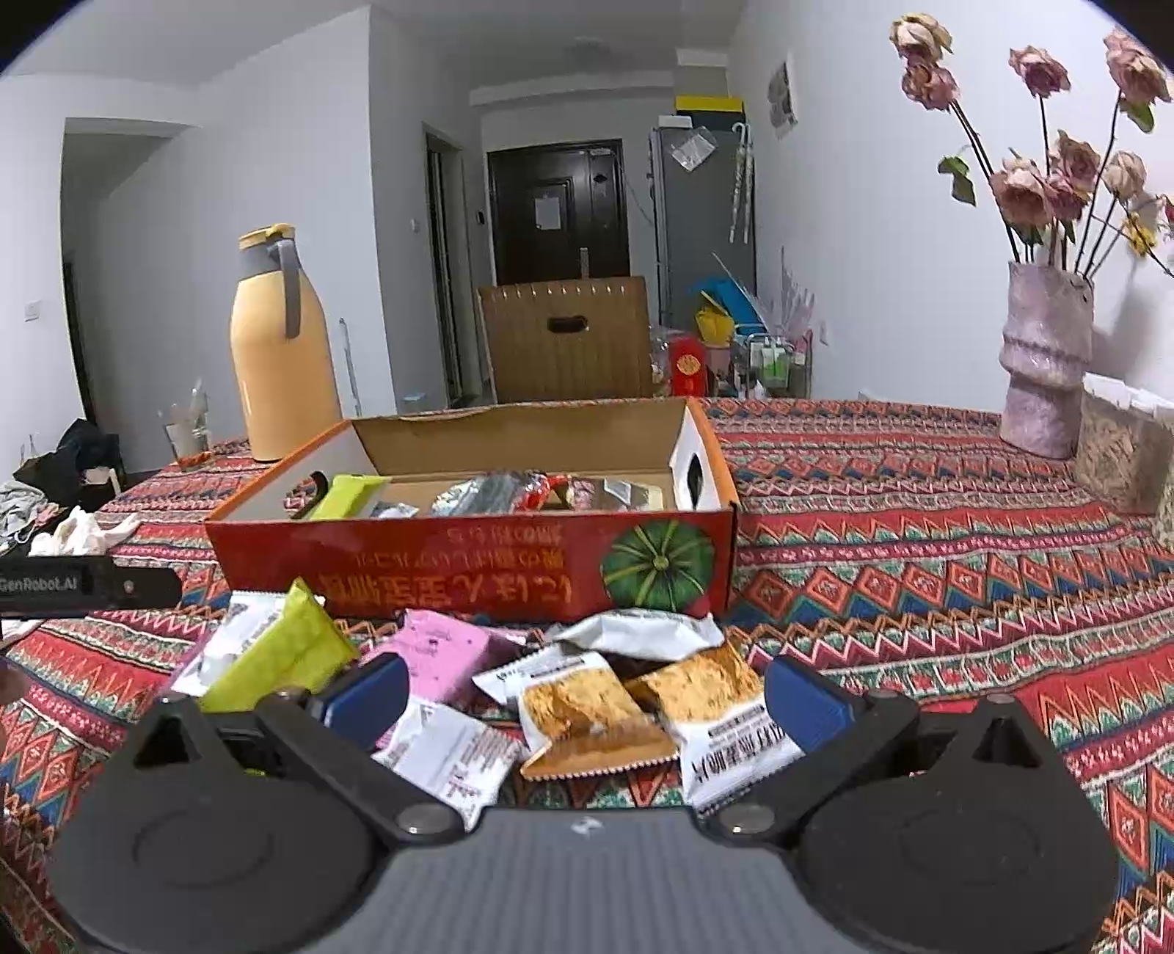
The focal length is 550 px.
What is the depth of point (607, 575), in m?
0.280
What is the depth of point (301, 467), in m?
0.401
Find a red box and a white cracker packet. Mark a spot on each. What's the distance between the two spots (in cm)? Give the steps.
Red box: at (527, 568), depth ≈ 28.1 cm
White cracker packet: at (637, 634), depth ≈ 23.9 cm
Difference across the image ≈ 5.9 cm
Depth difference = 28.1 − 23.9 = 4.2 cm
Total distance = √(difference across the image² + depth difference²) = √(5.9² + 4.2²) = 7.2 cm
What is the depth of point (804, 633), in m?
0.276
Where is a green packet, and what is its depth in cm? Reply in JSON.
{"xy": [303, 647], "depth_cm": 22.4}
